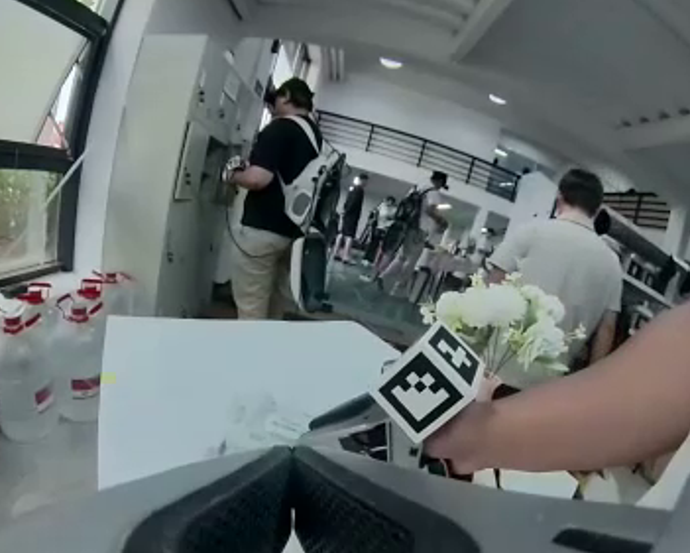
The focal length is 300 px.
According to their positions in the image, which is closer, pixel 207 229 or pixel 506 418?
pixel 506 418

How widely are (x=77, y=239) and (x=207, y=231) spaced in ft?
2.880

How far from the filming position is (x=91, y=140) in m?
1.282

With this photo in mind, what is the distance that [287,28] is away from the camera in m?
2.350

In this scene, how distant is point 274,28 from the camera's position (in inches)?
92.94

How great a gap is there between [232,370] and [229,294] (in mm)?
2135

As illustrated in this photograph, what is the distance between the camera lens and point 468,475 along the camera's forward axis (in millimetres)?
253

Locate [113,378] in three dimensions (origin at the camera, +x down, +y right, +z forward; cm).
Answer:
(15.1, -34.1, 34.2)

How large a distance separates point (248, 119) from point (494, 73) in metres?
2.248

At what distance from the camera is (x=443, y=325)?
28.4 centimetres

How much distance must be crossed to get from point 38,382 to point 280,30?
128.25 inches

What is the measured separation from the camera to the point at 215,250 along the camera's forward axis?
2204mm

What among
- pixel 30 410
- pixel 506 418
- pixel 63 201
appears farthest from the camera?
pixel 63 201

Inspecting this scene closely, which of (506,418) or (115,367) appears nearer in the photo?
(506,418)

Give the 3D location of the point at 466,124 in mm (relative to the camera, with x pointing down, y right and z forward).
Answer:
(-2480, 2051, 4633)

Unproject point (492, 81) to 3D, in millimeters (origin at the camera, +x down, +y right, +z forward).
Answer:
(-1791, 1409, 2457)

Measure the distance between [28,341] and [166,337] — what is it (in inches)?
30.05

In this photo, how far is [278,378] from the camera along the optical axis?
51.3 centimetres

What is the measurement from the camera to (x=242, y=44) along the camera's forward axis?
2.516 m

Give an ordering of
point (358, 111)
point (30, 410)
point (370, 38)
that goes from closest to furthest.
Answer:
point (30, 410) < point (370, 38) < point (358, 111)

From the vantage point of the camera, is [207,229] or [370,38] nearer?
[207,229]

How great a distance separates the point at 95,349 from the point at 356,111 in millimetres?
4874

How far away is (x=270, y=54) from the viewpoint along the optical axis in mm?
3337
